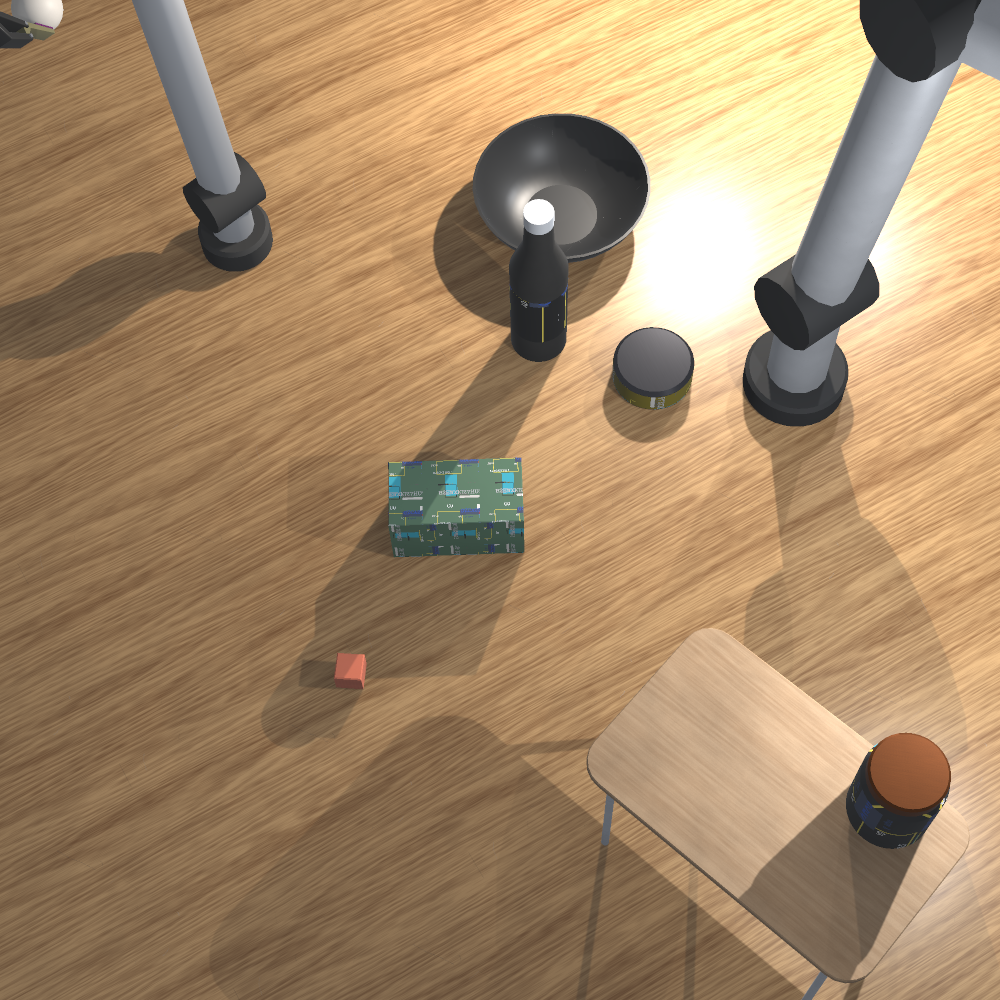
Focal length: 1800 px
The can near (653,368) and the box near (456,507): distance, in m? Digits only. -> 0.27
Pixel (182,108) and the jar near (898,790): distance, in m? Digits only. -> 0.95
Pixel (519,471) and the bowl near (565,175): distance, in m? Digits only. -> 0.42
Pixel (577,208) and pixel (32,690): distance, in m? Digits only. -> 0.79
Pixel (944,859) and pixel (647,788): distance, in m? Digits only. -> 0.25
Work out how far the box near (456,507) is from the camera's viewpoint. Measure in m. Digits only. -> 1.77
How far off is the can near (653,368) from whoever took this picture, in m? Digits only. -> 1.88
